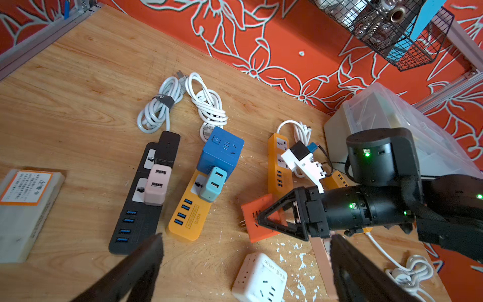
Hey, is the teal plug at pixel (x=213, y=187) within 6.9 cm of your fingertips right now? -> nope
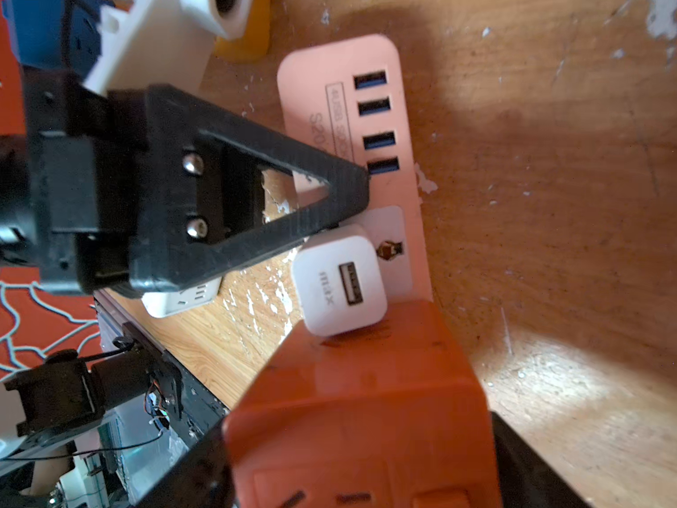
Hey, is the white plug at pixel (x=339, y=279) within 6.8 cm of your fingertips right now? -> yep
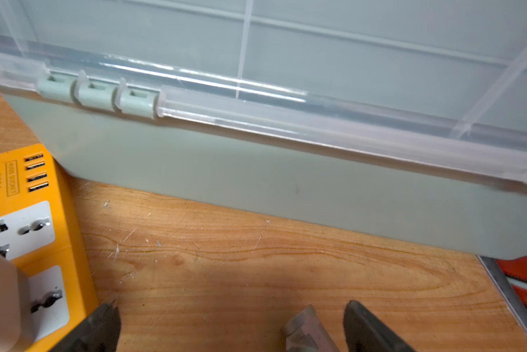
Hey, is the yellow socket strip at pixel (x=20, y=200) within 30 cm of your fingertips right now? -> yep
